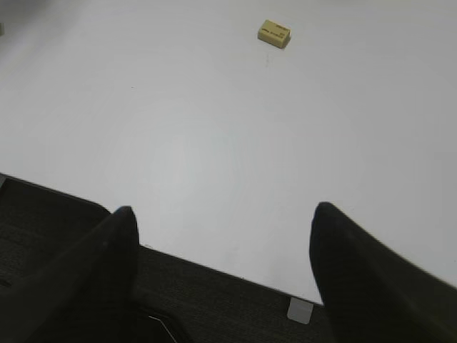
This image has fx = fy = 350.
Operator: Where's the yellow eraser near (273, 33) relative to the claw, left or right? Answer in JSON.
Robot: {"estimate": "right"}
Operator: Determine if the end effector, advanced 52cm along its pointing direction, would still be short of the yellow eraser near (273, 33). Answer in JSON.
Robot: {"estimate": false}
